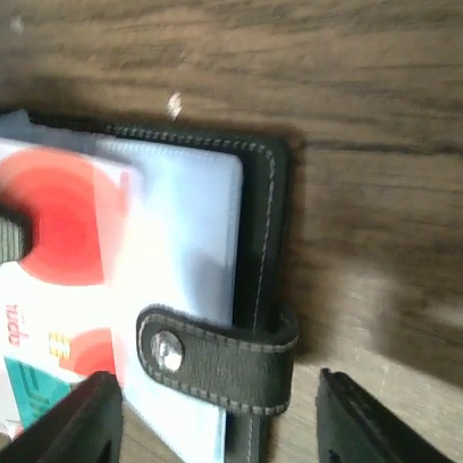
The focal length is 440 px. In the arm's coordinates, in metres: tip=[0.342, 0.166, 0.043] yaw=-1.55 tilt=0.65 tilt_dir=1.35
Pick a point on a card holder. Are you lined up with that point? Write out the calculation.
Card holder: pixel (253, 352)
Going straight down, the gripper lands at: (243, 377)
Error right in the image ≈ 0.002 m
Error up in the image ≈ 0.007 m
Image right, in the arm's axes = (cos(yaw), sin(yaw)) = (cos(-1.55), sin(-1.55)) = (0.021, -1.000)
Image up, in the arm's axes = (-sin(yaw), cos(yaw)) = (1.000, 0.021)
Move = error right × image right + error up × image up = 0.002 × (0.021, -1.000) + 0.007 × (1.000, 0.021) = (0.007, -0.002) m
Target = tip + move = (0.342, 0.166) + (0.007, -0.002) = (0.349, 0.164) m
Length of the move = √(0.007² + (-0.002)²) = 0.007 m
Lined up (within 0.02 m)? 0.007 < 0.02, so yes
